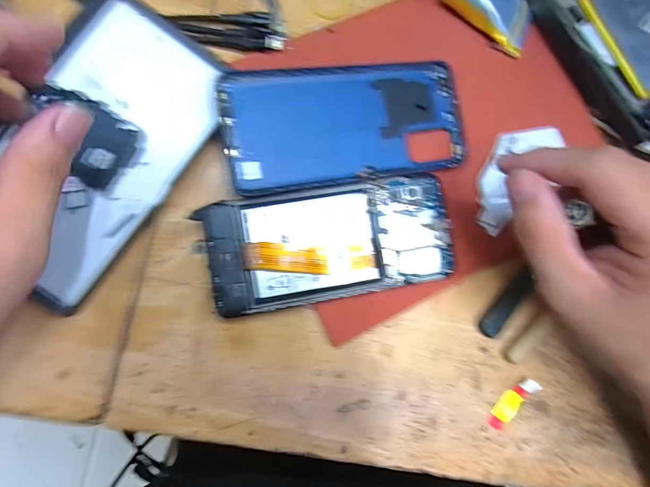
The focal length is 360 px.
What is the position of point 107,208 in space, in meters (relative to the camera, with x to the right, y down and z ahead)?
(-0.134, -0.022, 0.224)

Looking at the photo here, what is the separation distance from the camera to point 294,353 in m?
0.24

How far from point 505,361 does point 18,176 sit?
29.0 cm

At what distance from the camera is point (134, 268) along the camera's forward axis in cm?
22.6

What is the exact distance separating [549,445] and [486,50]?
29.2cm

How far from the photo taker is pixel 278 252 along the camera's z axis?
0.22m

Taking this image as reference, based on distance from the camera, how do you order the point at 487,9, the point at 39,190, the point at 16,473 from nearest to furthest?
the point at 39,190, the point at 487,9, the point at 16,473

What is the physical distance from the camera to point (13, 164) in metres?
0.14

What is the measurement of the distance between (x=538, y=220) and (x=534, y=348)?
127 millimetres

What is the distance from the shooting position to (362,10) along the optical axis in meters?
0.26

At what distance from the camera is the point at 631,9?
10.28 inches

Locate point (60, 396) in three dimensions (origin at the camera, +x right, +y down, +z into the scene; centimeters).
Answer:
(-15.6, 9.0, 21.4)

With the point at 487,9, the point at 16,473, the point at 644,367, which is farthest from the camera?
the point at 16,473

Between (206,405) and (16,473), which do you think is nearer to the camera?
(206,405)

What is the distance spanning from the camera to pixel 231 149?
0.22m

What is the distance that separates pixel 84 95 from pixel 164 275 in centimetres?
12.1

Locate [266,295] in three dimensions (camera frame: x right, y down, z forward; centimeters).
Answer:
(-3.6, 3.2, 22.3)

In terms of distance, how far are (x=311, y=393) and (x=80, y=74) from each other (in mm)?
247

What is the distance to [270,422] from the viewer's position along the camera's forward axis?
23.2cm

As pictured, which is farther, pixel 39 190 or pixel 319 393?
pixel 319 393

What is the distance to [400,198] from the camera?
24.2 cm

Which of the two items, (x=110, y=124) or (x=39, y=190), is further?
(x=110, y=124)

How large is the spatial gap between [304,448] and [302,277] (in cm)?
11.1
